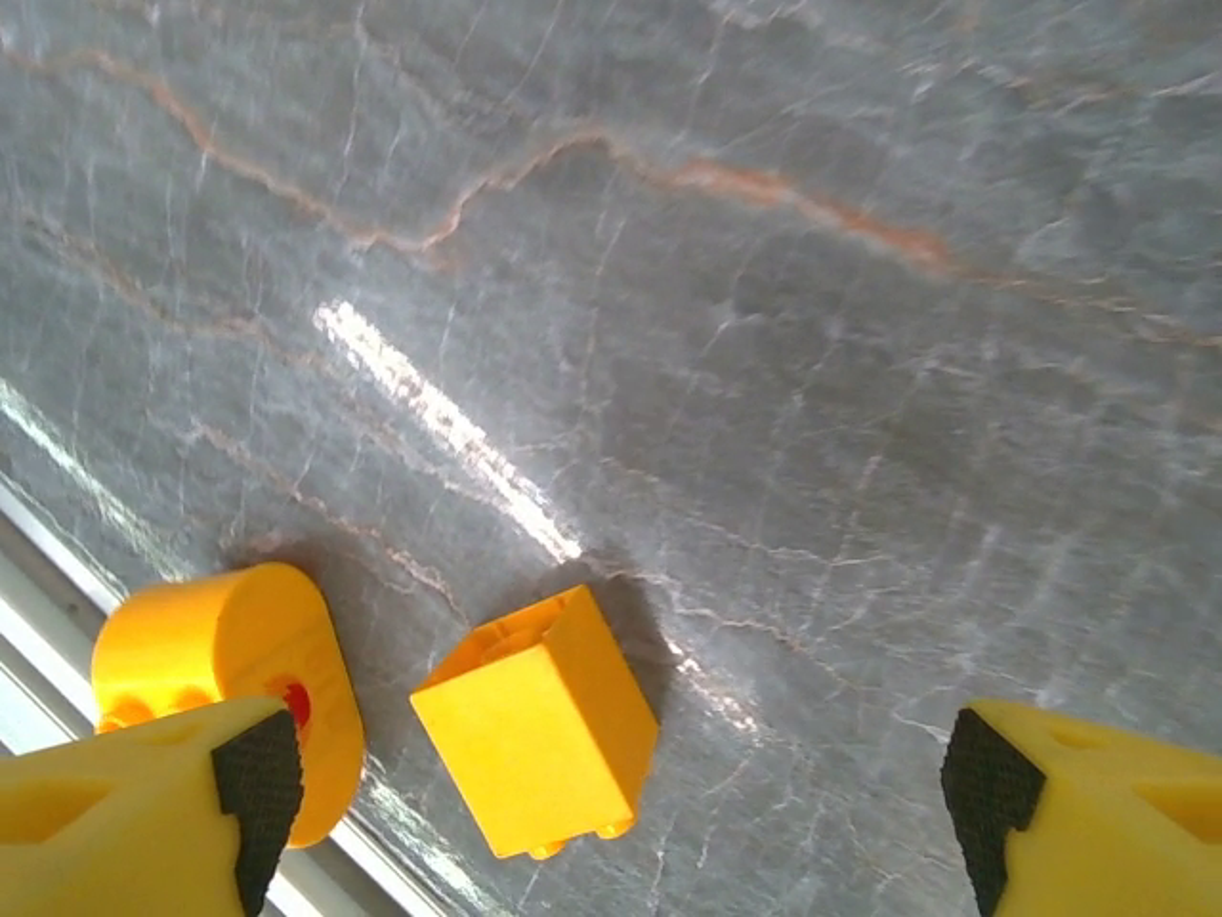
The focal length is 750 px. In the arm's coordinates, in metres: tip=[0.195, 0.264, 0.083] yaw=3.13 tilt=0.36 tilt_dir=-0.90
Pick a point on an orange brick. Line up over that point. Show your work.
Orange brick: at (537, 723)
Going straight down, the gripper lands at: (696, 561)
Offset right in the picture ≈ -0.025 m
Offset up in the picture ≈ -0.023 m
Picture right, in the arm's axes = (cos(yaw), sin(yaw)) = (cos(3.13), sin(3.13)) = (-1.000, 0.012)
Picture up, in the arm's axes = (-sin(yaw), cos(yaw)) = (-0.012, -1.000)
Move = offset right * picture right + offset up * picture up = -0.025 * (-1.000, 0.012) + (-0.023) * (-0.012, -1.000) = (0.025, 0.023) m
Goal = tip + move = (0.195, 0.264) + (0.025, 0.023) = (0.220, 0.287) m
Distance to move = sqrt(0.025^2 + 0.023^2) = 0.034 m
Lined up already (within 0.02 m)? 0.034 >= 0.02, so no
